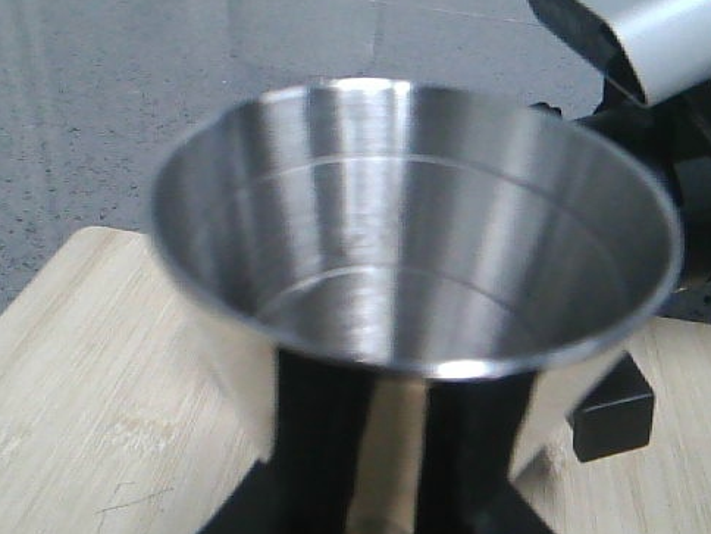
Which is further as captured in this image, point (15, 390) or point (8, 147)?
point (8, 147)

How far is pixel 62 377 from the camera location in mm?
242

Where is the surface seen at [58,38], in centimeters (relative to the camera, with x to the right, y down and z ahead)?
(-21.0, -16.1, 52.2)

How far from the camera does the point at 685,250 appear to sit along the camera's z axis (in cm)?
22.0

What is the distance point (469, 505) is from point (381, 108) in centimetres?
5.7

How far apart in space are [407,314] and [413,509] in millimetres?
54

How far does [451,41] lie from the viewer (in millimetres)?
611

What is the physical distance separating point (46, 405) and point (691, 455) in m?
0.211

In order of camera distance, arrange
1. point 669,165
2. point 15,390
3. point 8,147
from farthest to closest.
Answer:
point 8,147 > point 15,390 > point 669,165

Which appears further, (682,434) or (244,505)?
(682,434)

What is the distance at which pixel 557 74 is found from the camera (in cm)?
57.5

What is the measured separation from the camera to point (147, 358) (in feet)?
0.826

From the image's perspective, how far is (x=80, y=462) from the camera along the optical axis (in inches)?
8.51

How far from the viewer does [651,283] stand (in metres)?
0.080

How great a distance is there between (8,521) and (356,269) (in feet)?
0.463

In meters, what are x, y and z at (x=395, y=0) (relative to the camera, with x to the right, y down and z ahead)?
(0.039, -0.256, 0.697)

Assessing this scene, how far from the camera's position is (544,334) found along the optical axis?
0.353ft

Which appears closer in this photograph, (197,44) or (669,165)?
(669,165)

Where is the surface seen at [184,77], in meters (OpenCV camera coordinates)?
(-0.115, -0.127, 0.491)

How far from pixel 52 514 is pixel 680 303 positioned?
0.280 m

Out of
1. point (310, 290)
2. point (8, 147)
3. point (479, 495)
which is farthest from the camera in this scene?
point (8, 147)

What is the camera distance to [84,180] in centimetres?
36.8
